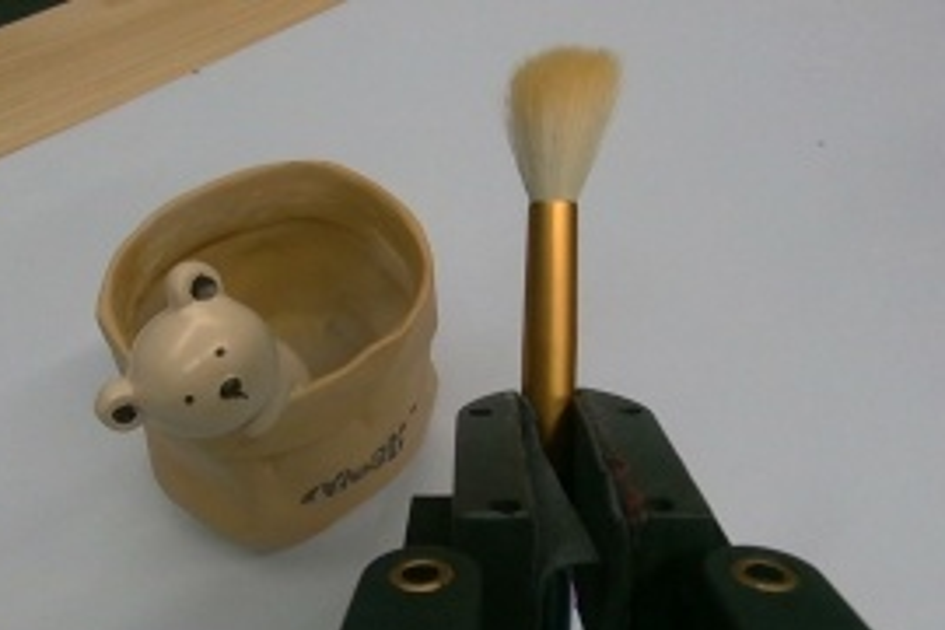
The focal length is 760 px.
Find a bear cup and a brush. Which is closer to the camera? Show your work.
Bear cup: at (274, 376), depth ≈ 15.2 cm
Brush: at (551, 330), depth ≈ 11.3 cm
Compare the depths: 11.3 < 15.2
Closer: brush
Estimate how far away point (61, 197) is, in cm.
27.9
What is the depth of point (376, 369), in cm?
17.5
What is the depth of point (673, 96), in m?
0.330
